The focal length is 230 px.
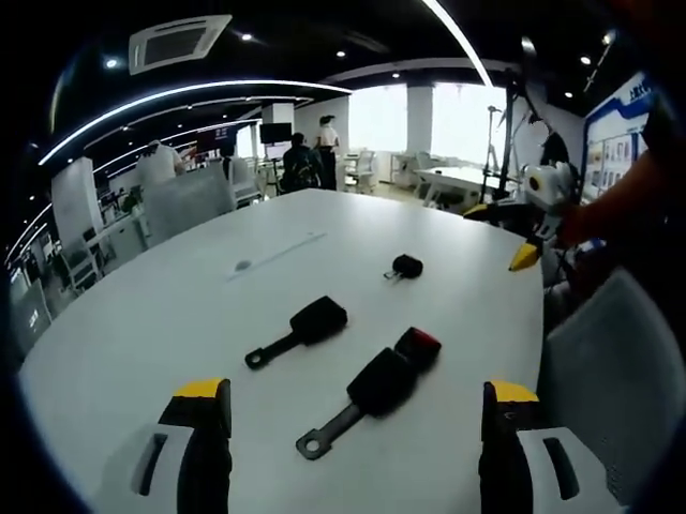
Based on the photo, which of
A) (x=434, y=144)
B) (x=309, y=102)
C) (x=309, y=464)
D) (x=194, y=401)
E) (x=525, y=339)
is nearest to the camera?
(x=194, y=401)

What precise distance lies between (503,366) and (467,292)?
0.16 metres

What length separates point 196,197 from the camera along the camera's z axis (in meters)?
0.81

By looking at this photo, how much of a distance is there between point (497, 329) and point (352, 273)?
0.28 metres

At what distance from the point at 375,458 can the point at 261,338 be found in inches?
8.71

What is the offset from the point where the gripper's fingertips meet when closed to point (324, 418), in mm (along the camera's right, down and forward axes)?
(-35, 92, 89)

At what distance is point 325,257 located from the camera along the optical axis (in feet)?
1.61

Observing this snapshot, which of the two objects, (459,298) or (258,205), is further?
(258,205)

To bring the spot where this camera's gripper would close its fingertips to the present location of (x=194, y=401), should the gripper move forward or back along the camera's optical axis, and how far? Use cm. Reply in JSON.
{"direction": "back", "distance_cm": 4.9}

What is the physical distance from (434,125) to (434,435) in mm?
4637

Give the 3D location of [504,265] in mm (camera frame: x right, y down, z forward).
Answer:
(353, -25, 454)

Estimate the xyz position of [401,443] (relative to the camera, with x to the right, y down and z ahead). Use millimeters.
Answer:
(46, 167, 177)

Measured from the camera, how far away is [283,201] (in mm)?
941

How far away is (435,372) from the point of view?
0.25 metres

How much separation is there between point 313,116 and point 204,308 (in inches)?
242.17

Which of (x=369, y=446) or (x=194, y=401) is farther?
(x=369, y=446)

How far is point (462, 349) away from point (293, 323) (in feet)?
0.77

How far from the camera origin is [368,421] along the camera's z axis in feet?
0.66

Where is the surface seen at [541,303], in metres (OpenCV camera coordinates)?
(0.369, 0.055, 0.334)

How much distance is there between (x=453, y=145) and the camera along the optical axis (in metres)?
3.38

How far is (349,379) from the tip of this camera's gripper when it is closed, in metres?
0.15

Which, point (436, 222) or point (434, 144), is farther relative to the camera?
point (434, 144)

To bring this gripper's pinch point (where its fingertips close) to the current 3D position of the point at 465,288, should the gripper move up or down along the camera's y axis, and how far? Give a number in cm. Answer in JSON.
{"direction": "up", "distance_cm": 3.4}

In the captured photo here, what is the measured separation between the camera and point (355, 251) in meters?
0.52

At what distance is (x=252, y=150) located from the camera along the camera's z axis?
4907 mm

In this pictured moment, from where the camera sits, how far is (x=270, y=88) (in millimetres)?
3545

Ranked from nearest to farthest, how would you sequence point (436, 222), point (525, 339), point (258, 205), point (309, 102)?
point (525, 339) → point (436, 222) → point (258, 205) → point (309, 102)
